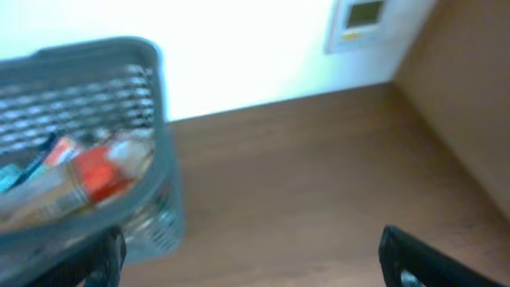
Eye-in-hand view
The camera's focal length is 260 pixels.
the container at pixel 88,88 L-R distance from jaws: Left: 27.6 cm.
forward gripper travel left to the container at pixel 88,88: 35.1 cm.
